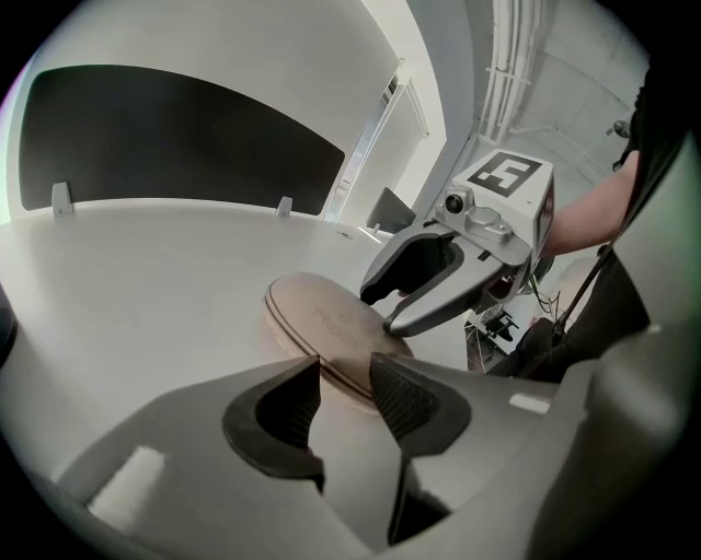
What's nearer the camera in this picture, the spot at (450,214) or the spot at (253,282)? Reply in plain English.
It's the spot at (450,214).
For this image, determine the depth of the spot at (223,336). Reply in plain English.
It's roughly 4.7 in from the lens.
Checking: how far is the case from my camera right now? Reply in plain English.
4.3 in or so.
